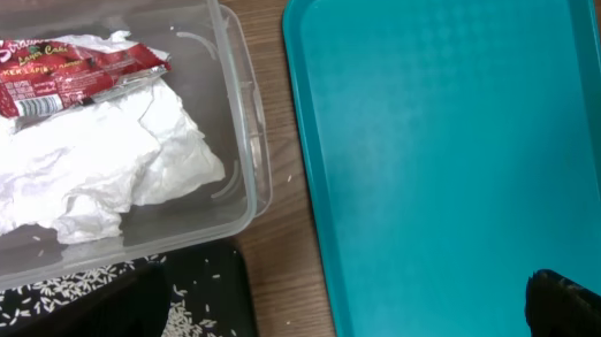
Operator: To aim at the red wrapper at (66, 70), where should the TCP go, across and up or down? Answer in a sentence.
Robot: For a straight-on approach to the red wrapper at (66, 70), shift the end effector 0.22m left and 0.00m up.
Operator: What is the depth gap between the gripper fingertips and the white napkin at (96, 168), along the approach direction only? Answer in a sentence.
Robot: The along-axis distance from the fingertips to the white napkin at (96, 168) works out to 0.18m.
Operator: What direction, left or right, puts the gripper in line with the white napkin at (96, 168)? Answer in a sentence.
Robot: In this image, the white napkin at (96, 168) sits on the gripper's left.
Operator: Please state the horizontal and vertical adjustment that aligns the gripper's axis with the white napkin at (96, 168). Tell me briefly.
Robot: Move 0.20m left and 0.07m down.
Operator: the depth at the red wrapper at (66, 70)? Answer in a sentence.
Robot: Relative to the camera, the red wrapper at (66, 70) sits at a depth of 0.28m.
